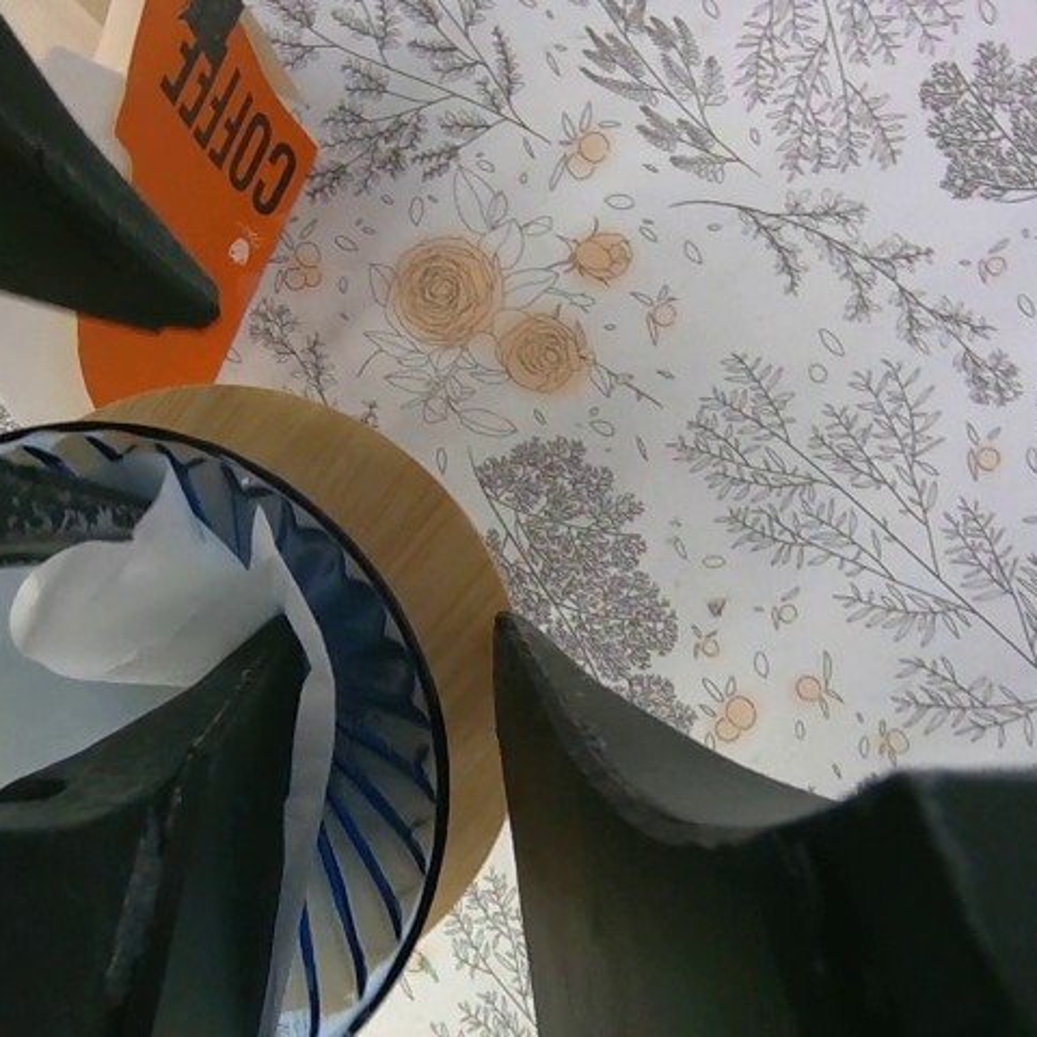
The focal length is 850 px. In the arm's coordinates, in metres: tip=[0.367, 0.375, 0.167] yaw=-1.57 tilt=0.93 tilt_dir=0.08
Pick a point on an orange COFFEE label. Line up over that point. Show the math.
Orange COFFEE label: pixel (219, 152)
Going straight down, the gripper lands at: (393, 637)
Gap right in the image: about -0.063 m
Gap up in the image: about 0.138 m
Image right, in the arm's axes = (cos(yaw), sin(yaw)) = (cos(-1.57), sin(-1.57)) = (0.001, -1.000)
Image up, in the arm's axes = (-sin(yaw), cos(yaw)) = (1.000, 0.001)
Move = gap right * image right + gap up * image up = -0.063 * (0.001, -1.000) + 0.138 * (1.000, 0.001) = (0.138, 0.063) m
Target = tip + move = (0.367, 0.375) + (0.138, 0.063) = (0.505, 0.438) m
Distance to move = sqrt(0.138^2 + 0.063^2) = 0.152 m
Lined up already (within 0.02 m)? 0.152 >= 0.02, so no
